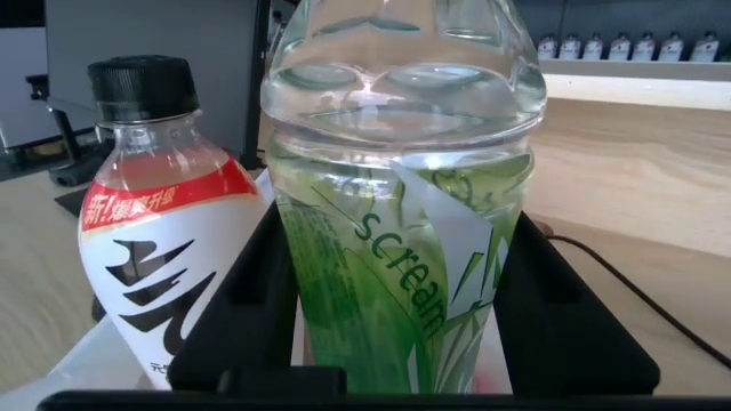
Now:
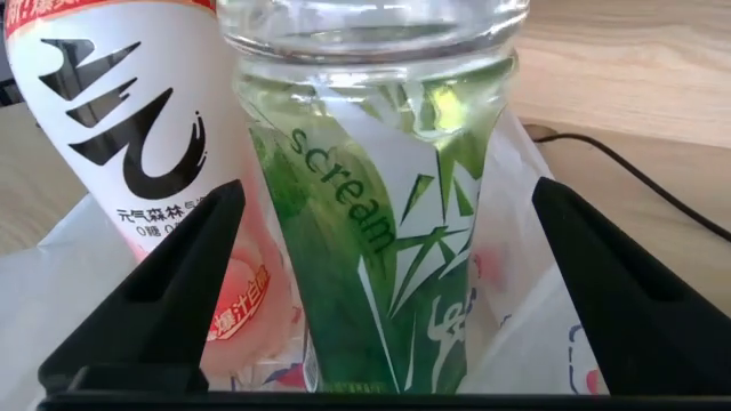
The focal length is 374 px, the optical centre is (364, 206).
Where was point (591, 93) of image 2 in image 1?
[583, 194]
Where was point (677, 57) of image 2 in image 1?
[659, 170]
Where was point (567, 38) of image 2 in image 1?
[559, 145]
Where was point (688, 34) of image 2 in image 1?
[666, 153]
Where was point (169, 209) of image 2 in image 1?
hidden
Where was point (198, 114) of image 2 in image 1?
hidden
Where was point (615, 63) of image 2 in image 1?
[603, 170]
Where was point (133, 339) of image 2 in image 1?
on the gripper
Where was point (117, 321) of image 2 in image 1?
on the gripper
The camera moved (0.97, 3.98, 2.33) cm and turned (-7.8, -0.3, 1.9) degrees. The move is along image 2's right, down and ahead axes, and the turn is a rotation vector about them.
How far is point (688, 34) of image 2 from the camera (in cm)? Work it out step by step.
Same point in image 1: (666, 153)
Lens distortion: small
Corrected for the turn = (666, 153) rotated by (7.8, 0.3, -1.9) degrees = (676, 89)
Shift in y = 89 - 34 = 55 px
Pixels from centre = 89 - 206 = -117 px
Depth = (focal length * move down - pixels from centre * move ahead) / shift = (374 * 3.98 - (-117) * 2.33) / 55 = (1488.52 - (-272.61)) / 55 = 1761.13 / 55 = 32.0 cm
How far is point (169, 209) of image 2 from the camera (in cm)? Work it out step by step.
Same point in image 1: hidden, so can't triangulate
Depth by eye: about 12.7 cm
